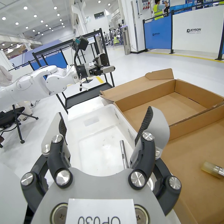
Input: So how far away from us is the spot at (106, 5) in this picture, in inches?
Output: It's roughly 172.8 in from the lens.
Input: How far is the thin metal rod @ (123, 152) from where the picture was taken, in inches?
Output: 12.9 in or so.
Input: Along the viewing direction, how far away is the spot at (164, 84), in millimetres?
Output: Approximately 494 mm.
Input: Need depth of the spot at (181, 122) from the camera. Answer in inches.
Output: 11.7 in, roughly.
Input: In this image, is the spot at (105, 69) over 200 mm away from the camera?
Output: yes
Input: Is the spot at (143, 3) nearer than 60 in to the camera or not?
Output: no
